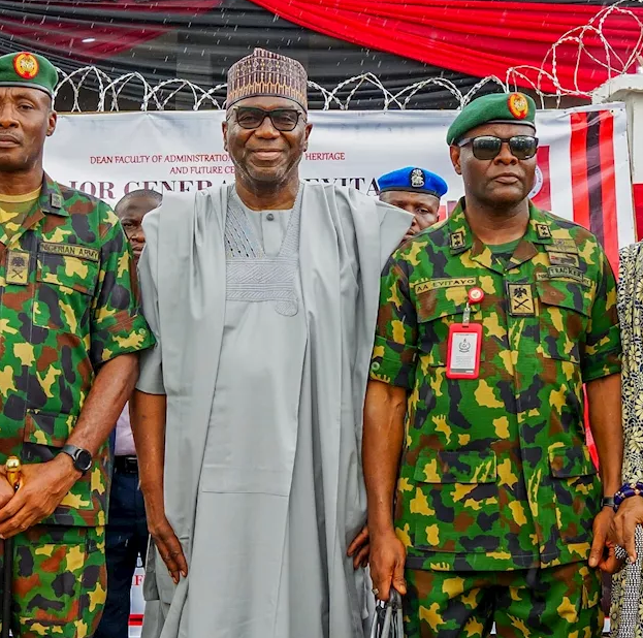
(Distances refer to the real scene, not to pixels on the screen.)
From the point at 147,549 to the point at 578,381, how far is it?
1549mm

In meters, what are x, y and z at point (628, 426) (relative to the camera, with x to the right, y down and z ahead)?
(0.81, 0.28, 3.32)

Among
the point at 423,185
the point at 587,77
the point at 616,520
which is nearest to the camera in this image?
the point at 616,520

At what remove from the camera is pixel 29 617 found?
3300 millimetres

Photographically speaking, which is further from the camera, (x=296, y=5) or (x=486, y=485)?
(x=296, y=5)

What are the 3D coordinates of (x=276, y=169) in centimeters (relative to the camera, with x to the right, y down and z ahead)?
(-12, -41, 347)

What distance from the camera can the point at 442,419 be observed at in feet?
10.9

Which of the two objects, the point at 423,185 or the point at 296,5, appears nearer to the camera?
the point at 423,185

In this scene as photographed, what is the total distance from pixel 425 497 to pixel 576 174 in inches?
97.7

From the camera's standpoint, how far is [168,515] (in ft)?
11.5

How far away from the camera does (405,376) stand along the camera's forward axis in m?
3.40

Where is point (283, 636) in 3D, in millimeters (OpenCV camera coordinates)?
(-102, 849, 3392)

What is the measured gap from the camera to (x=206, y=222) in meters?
3.59

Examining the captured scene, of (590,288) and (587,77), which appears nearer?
(590,288)

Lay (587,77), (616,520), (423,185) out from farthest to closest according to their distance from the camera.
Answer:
(587,77) → (423,185) → (616,520)

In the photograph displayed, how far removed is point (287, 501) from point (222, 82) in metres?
6.09

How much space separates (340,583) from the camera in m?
3.47

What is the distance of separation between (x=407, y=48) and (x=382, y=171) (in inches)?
159

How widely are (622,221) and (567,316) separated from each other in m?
2.18

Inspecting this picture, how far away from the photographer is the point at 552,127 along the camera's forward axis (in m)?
5.42

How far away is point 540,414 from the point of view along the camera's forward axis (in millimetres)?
3280

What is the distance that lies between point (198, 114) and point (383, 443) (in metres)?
2.50

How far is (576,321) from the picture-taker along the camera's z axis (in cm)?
335
